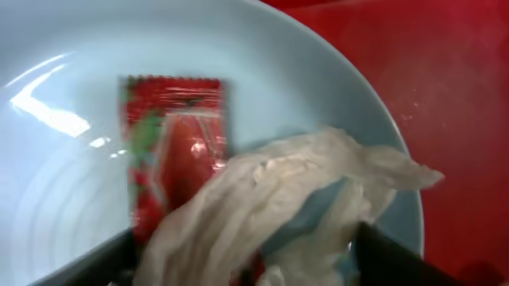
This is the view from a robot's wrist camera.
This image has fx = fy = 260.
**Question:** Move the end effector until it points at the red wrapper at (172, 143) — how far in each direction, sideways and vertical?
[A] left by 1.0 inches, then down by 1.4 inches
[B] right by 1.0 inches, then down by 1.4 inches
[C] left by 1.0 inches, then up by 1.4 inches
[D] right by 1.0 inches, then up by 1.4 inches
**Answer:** [C] left by 1.0 inches, then up by 1.4 inches

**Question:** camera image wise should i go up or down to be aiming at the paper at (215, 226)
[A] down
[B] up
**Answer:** [B] up

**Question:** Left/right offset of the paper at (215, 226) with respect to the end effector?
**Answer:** left by 0.5 inches

